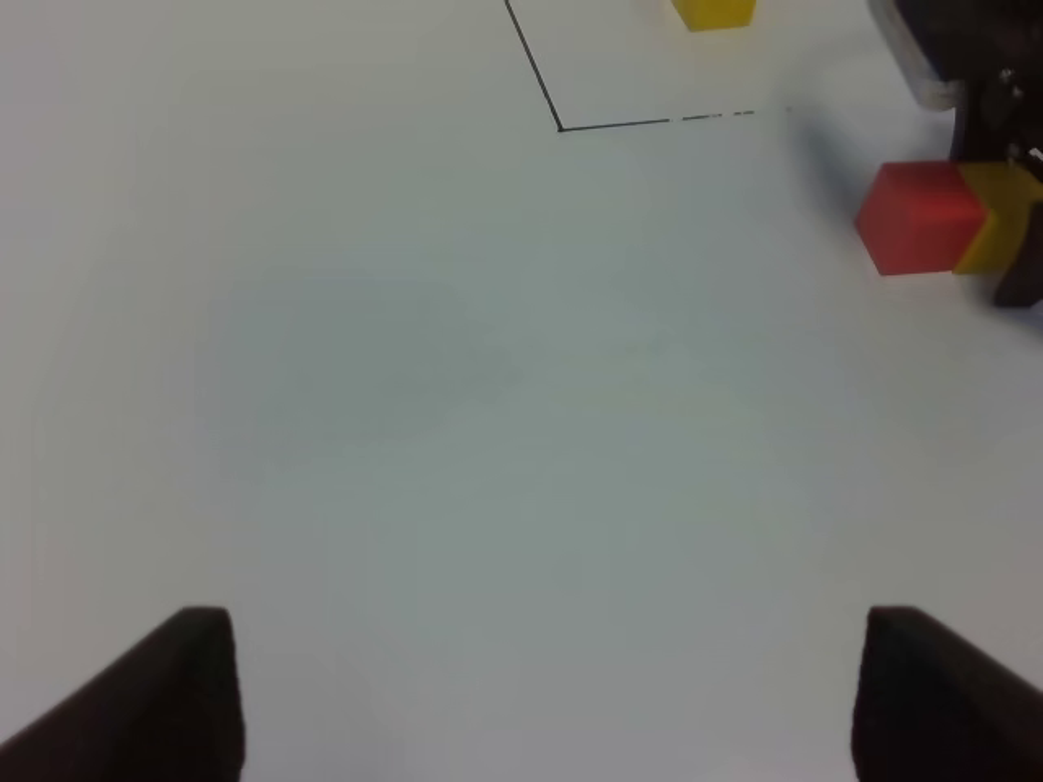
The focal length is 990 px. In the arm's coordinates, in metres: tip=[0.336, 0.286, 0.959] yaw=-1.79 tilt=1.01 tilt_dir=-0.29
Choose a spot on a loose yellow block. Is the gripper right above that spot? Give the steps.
Loose yellow block: pixel (994, 219)
Spot straight below the gripper: below the image
Gap right in the image: about 0.230 m
Gap up in the image: about 0.274 m
Image right, in the arm's axes = (cos(yaw), sin(yaw)) = (cos(-1.79), sin(-1.79)) = (-0.217, -0.976)
Image up, in the arm's axes = (-sin(yaw), cos(yaw)) = (0.976, -0.217)
Move = gap right * image right + gap up * image up = 0.230 * (-0.217, -0.976) + 0.274 * (0.976, -0.217) = (0.218, -0.284) m
New position = tip + move = (0.336, 0.286) + (0.218, -0.284) = (0.554, 0.002) m
Length of the move = sqrt(0.218^2 + (-0.284)^2) = 0.358 m
Lined up (within 0.02 m)? 0.358 >= 0.02, so no
